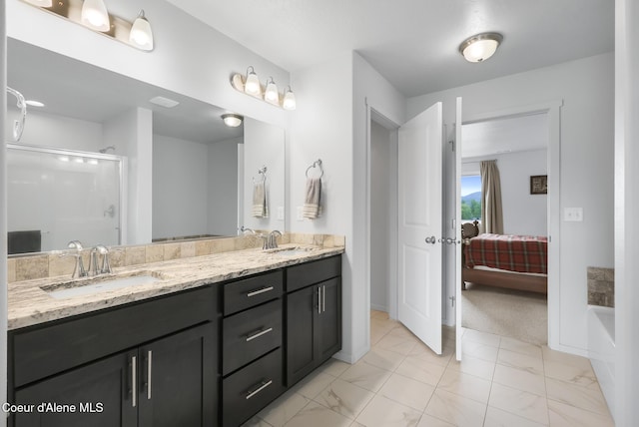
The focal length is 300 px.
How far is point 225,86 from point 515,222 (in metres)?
7.07

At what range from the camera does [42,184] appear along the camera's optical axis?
1.33 metres

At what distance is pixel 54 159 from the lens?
4.51 ft

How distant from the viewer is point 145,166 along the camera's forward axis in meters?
1.70

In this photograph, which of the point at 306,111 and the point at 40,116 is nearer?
the point at 40,116

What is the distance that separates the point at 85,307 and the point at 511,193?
7.91 metres

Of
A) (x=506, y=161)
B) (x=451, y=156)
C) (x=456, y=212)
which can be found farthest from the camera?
(x=506, y=161)

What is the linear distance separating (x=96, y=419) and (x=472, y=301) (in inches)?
153

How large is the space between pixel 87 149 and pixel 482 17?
2.42 meters

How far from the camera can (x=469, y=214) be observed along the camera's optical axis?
25.0 feet

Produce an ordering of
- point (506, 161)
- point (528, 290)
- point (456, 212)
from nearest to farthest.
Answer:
point (456, 212), point (528, 290), point (506, 161)

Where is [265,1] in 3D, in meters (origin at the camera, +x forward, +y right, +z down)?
(1.75, -0.32, -1.25)

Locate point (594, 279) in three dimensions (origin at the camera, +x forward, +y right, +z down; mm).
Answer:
(2314, 2147, 518)

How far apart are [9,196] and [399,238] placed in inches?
110

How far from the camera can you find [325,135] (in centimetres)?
241

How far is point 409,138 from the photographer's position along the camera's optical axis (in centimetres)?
286

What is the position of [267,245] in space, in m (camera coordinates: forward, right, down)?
(2.29, -0.41, 0.25)

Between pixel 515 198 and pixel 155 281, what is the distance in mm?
7638

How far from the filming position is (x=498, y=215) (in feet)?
22.3

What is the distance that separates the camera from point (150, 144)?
5.67 feet

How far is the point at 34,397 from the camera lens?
0.88m

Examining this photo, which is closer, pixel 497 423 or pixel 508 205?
pixel 497 423

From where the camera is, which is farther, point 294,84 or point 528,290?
point 528,290
